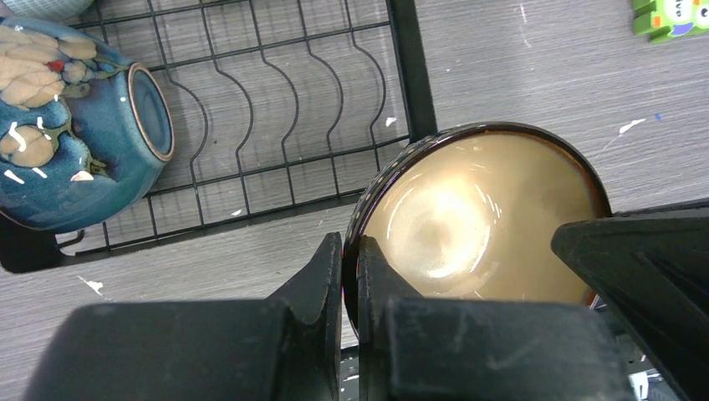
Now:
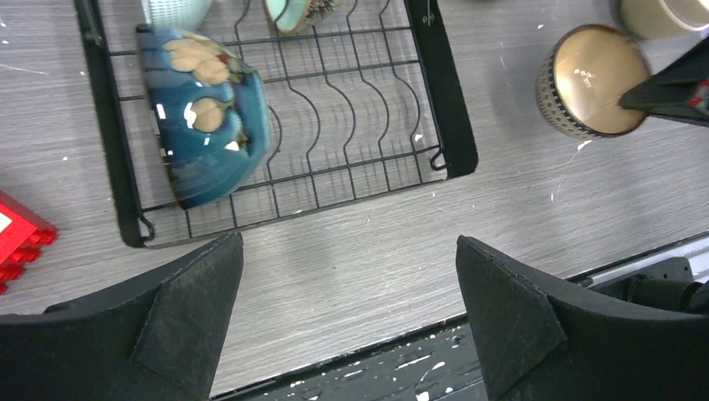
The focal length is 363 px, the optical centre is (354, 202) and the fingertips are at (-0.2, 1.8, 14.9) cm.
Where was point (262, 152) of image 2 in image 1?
[144, 170]
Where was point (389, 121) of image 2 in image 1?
[351, 102]
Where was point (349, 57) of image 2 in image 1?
[306, 18]
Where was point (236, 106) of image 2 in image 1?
[75, 130]
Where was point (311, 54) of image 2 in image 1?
[255, 19]
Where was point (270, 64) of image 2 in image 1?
[203, 35]
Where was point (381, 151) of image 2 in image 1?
[342, 140]
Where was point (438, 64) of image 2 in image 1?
[405, 30]
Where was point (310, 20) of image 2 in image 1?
out of view
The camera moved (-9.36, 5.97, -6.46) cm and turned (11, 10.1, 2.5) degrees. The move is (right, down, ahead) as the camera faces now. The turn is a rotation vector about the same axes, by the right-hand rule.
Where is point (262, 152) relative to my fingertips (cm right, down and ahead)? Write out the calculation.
Same point in image 1: (144, 170)
Lens distortion: small
With the camera's turn undone = (144, 170) rotated by (-11, -10.1, -2.5) degrees = (47, 253)
Parallax in x = 47 − 262 = -215 px
Pixels from centre = 47 − 354 = -307 px
Depth = (focal length × move right − pixels from centre × move ahead) ÷ parallax = (363 × (-9.36) − (-307) × (-6.46)) ÷ (-215) = (-3397.68 − 1983.22) ÷ (-215) = -5380.9 ÷ (-215) = 25.0 cm
Right of the camera = (x − centre x) × depth ÷ focal length = (262 − 354) × 25.0 ÷ 363 = -6.3 cm
Down from the camera = (y − centre y) × depth ÷ focal length = (152 − 202) × 25.0 ÷ 363 = -3.4 cm
Offset = (right, down, depth) − fingertips = (-6.3, -3.4, 25.0) − (-0.2, 1.8, 14.9) = (-6.1, -5.2, 10.1) cm
Between the fingers? no
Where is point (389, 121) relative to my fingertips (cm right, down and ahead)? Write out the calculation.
Same point in image 1: (351, 102)
Lens distortion: small
With the camera's turn undone = (351, 102) rotated by (-11, -10.1, -2.5) degrees = (284, 175)
Parallax in x = 284 − 389 = -105 px
Pixels from centre = 284 − 354 = -70 px
Depth = (focal length × move right − pixels from centre × move ahead) ÷ parallax = (363 × (-9.36) − (-70) × (-6.46)) ÷ (-105) = (-3397.68 − 452.2) ÷ (-105) = -3849.88 ÷ (-105) = 36.7 cm
Right of the camera = (x − centre x) × depth ÷ focal length = (389 − 354) × 36.7 ÷ 363 = 3.5 cm
Down from the camera = (y − centre y) × depth ÷ focal length = (121 − 202) × 36.7 ÷ 363 = -8.2 cm
Offset = (right, down, depth) − fingertips = (3.5, -8.2, 36.7) − (-0.2, 1.8, 14.9) = (3.7, -10.0, 21.8) cm
Between the fingers? no
